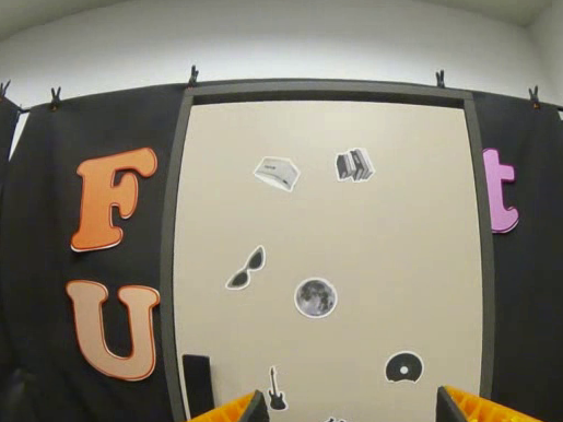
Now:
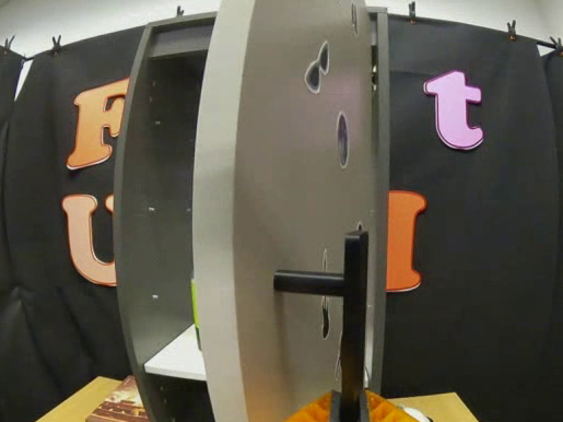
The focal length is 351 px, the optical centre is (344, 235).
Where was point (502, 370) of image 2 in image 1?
out of view
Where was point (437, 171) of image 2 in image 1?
hidden
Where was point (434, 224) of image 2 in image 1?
hidden
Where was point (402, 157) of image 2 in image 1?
hidden
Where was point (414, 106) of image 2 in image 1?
hidden
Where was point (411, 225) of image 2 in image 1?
hidden
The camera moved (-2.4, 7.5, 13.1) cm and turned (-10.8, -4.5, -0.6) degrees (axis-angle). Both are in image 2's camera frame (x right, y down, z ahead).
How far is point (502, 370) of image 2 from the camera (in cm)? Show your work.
Same point in image 1: out of view, so can't triangulate
Depth by eye ≈ 96.5 cm
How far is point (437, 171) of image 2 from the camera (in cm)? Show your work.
Same point in image 1: hidden, so can't triangulate
Depth by eye ≈ 91.4 cm
